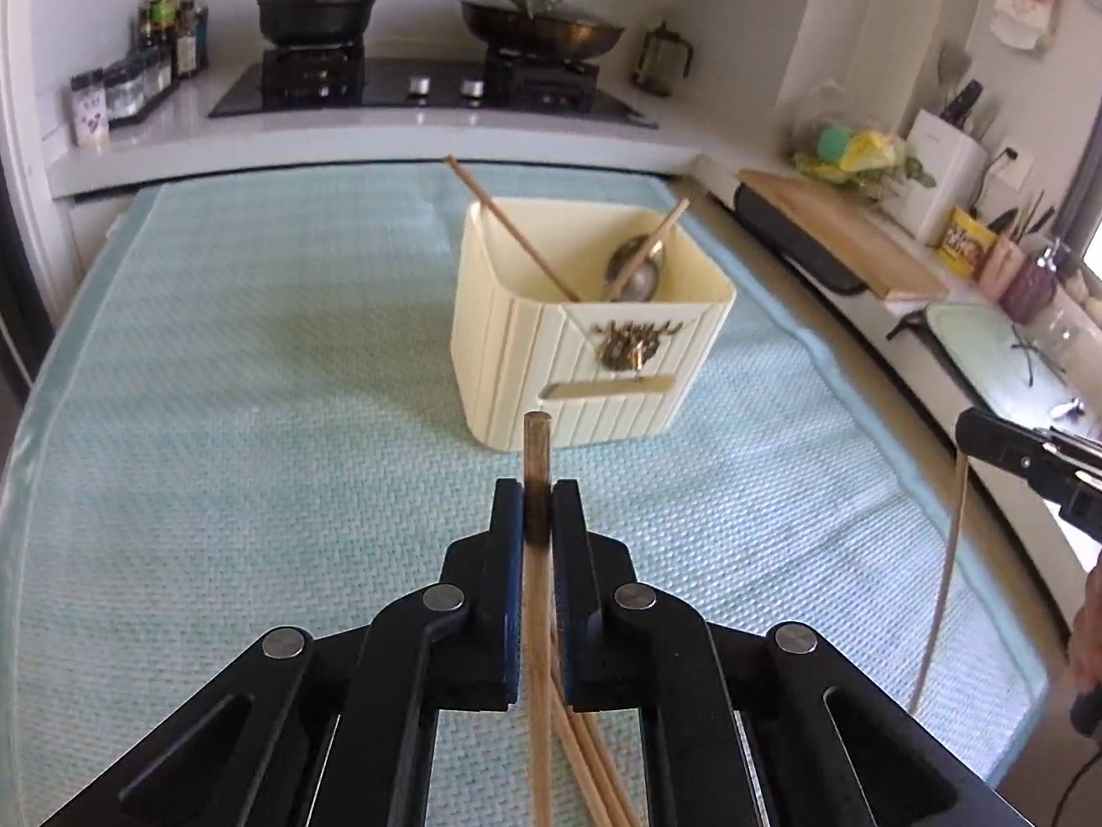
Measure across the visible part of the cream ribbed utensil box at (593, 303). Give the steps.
Actual size ≈ 17.7 cm
Opposite edges: (584, 444), (601, 203)
Size in the image = √((601 - 584)² + (444 - 203)²) = 242 px
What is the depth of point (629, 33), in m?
1.123
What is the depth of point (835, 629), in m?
0.272
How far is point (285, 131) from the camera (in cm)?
56.4
